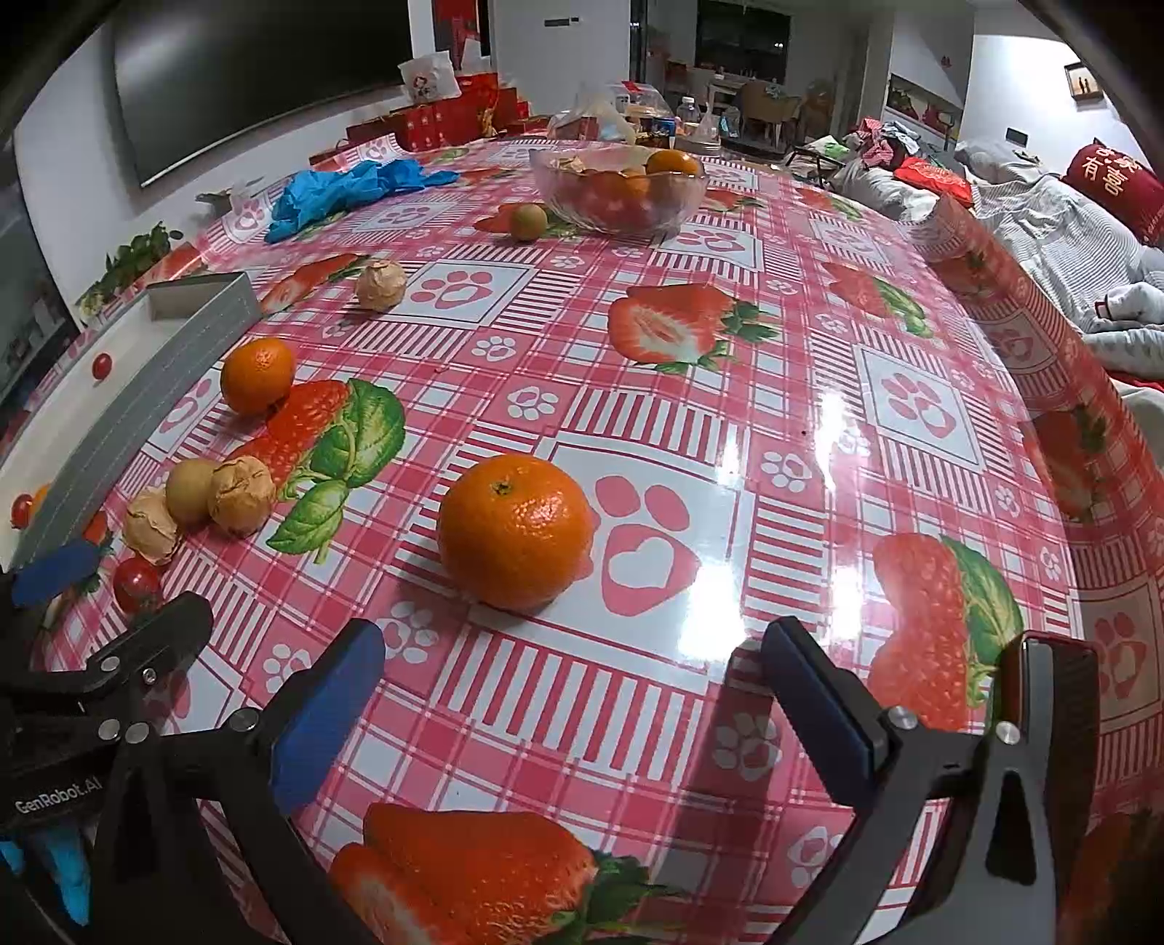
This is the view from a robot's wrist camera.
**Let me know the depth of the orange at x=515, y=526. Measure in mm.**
97 mm

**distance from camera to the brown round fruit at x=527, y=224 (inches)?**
9.6 in

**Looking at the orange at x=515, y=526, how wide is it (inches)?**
1.4 in

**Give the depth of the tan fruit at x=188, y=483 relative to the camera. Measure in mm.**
121 mm

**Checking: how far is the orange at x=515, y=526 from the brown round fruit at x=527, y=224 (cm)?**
23.0 cm

